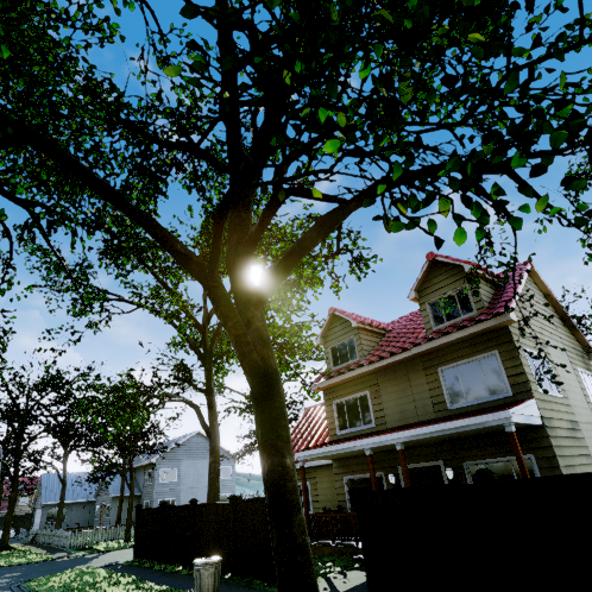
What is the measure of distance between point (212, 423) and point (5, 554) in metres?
18.7

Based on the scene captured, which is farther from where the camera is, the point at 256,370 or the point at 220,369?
the point at 220,369

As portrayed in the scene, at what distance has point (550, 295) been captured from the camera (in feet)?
52.3

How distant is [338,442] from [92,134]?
1160 cm

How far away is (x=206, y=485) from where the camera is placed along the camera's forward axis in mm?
41577

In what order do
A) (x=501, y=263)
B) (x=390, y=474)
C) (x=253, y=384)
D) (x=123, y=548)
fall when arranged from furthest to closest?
(x=123, y=548) > (x=390, y=474) > (x=501, y=263) > (x=253, y=384)

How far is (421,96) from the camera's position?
7.12 metres

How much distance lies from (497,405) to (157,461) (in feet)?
125

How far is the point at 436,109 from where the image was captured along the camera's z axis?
7630 millimetres

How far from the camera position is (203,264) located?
20.0ft

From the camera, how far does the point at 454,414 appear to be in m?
12.2

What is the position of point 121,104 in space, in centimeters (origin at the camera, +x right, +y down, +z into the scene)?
(-432, -469, 948)

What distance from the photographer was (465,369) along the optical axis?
12.4m

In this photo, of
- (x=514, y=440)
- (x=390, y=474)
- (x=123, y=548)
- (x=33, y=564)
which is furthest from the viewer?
(x=123, y=548)

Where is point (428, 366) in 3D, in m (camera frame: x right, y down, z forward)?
(4.56, 2.50, 13.31)

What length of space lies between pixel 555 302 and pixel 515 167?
1589 cm

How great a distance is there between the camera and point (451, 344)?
12.8m

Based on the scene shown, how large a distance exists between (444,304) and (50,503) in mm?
49476

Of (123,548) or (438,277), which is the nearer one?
(438,277)

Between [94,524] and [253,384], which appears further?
[94,524]

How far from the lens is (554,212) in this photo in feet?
10.9

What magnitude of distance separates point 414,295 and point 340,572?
9.14 m

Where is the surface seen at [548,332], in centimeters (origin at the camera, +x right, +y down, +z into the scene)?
(916, 138, 1428)
